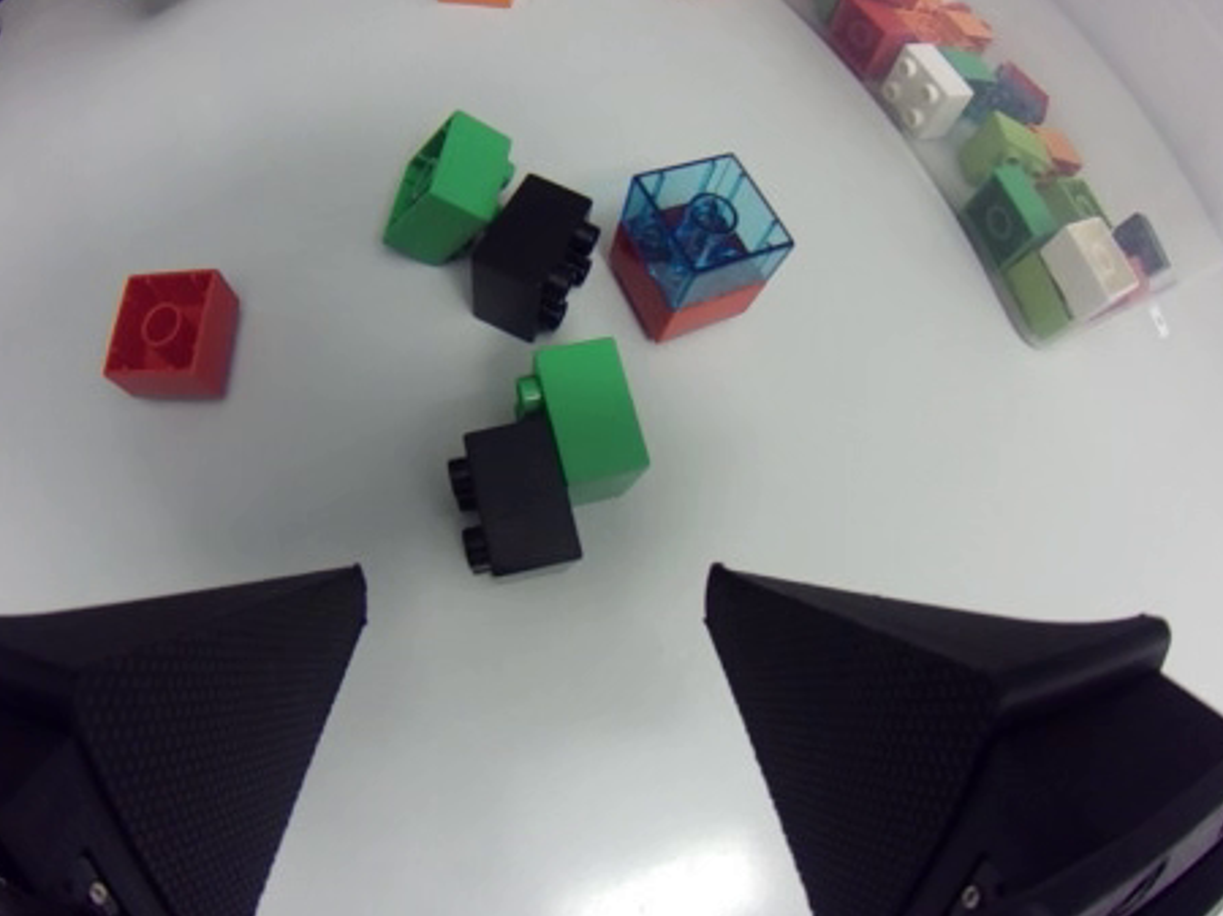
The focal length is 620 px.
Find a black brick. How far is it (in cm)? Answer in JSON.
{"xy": [531, 251], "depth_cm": 14.7}
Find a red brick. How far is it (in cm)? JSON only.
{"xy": [167, 332], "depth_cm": 15.2}
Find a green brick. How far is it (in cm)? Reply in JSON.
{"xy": [452, 186], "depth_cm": 15.0}
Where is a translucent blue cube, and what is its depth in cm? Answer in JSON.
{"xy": [705, 237], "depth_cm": 14.4}
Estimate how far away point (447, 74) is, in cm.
20.6
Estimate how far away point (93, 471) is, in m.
0.152
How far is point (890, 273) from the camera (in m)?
0.193
